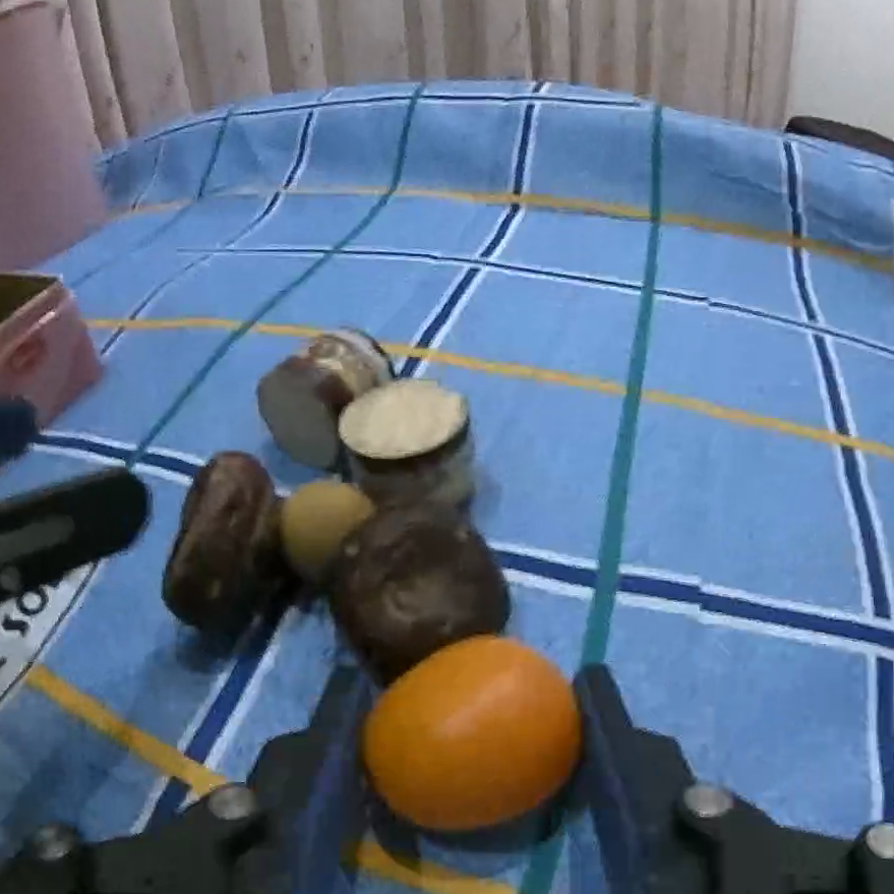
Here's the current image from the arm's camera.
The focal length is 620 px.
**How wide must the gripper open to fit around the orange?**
0.039 meters

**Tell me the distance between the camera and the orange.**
0.097 meters

